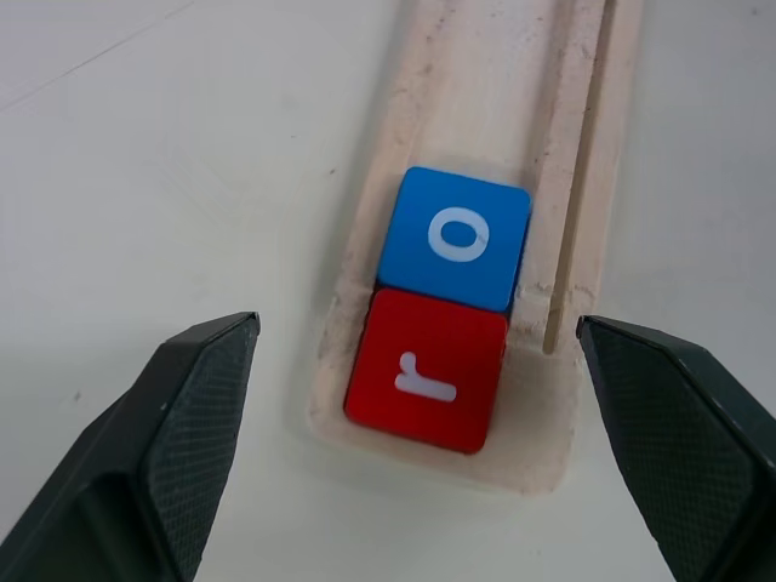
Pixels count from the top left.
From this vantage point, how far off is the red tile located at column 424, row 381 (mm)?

Maybe 108 mm.

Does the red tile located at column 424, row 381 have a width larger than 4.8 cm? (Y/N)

N

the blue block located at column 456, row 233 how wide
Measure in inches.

Somewhere near 1.3 in.

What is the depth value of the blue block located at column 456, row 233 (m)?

Close to 0.117 m.

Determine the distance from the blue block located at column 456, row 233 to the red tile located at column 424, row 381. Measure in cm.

Straight line: 3.7 cm.

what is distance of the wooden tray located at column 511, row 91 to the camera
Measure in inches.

Looks like 5.6 in.

